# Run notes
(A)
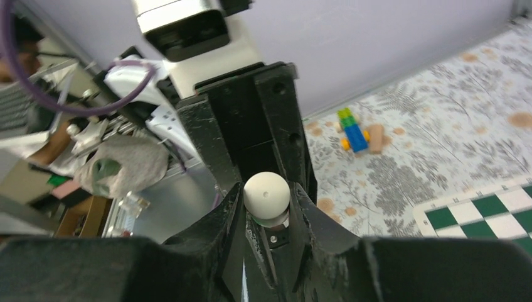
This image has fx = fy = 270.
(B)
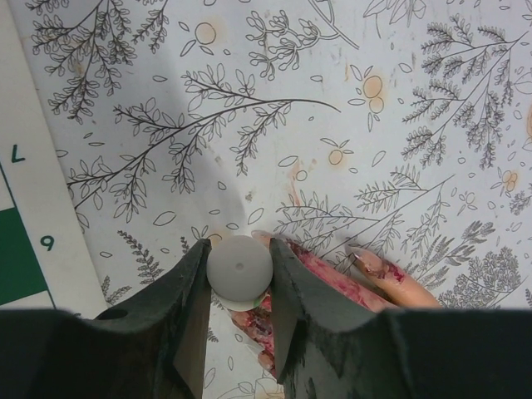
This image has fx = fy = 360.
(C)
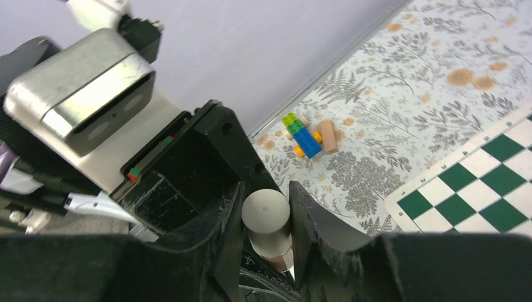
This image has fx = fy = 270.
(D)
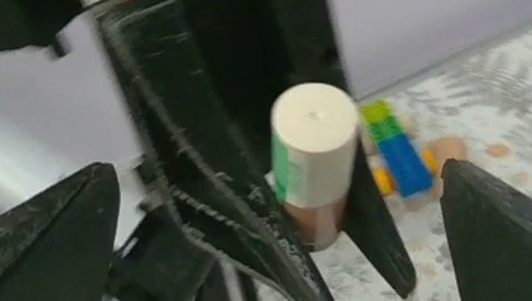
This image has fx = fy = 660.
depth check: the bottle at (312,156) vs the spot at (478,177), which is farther The bottle at (312,156).
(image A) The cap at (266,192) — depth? Roughly 130 mm.
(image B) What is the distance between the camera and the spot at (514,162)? Roughly 262 mm.
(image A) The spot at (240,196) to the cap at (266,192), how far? Roughly 16 mm.
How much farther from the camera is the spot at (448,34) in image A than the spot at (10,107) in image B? 604 mm.
